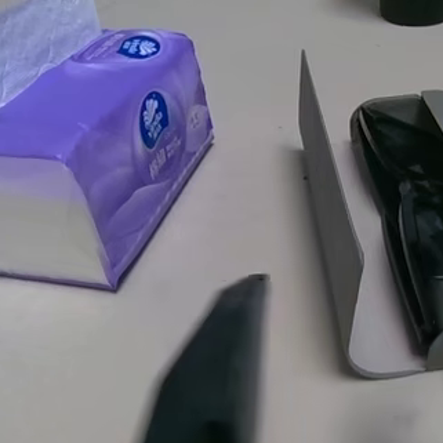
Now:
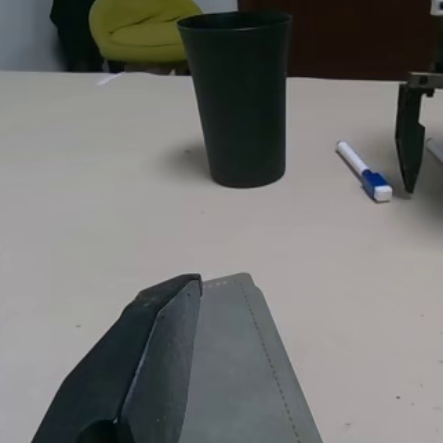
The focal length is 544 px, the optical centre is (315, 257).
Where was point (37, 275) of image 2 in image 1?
[233, 88]
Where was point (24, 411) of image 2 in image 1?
[248, 185]
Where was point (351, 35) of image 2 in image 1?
out of view
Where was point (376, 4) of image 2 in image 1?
out of view
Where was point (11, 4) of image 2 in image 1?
out of view
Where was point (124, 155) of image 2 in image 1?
out of view
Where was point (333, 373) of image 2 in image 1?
out of view
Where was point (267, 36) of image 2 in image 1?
out of view
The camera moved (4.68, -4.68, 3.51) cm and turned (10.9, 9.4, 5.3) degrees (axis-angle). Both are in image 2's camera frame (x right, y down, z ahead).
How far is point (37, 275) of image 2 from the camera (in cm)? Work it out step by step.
In image 1: (233, 88)
Lens distortion: small
Corrected for the turn = (233, 88) rotated by (-10.9, -9.4, -5.3) degrees = (133, 204)
Disparity in x = 133 - 37 = 96 px
Pixels from centre = 133 - 315 = -182 px
Depth = (focal length * move right - pixels from centre * move ahead) / disparity = (544 * 4.68 - (-182) * 3.51) / 96 = (2545.92 - (-638.82)) / 96 = 3184.74 / 96 = 33.2 cm
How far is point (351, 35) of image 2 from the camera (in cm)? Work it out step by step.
In image 1: out of view, so can't triangulate
Depth ≈ 135.3 cm
